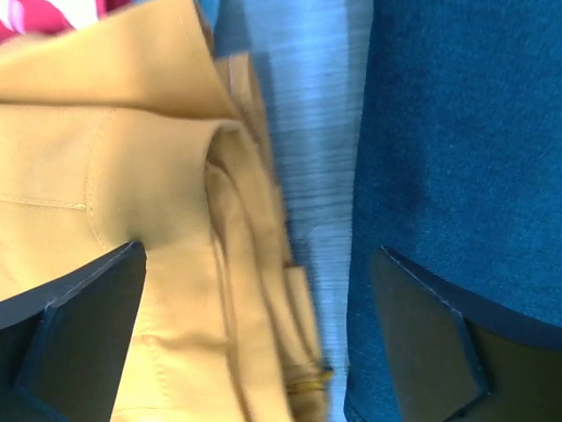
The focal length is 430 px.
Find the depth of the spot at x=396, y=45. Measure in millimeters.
136 mm
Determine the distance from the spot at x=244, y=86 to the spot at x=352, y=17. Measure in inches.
2.1 in
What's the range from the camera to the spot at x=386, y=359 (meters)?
0.181 m
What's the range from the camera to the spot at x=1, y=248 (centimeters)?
15.9 cm
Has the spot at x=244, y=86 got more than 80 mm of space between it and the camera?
Yes
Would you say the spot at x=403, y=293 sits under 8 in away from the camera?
Yes
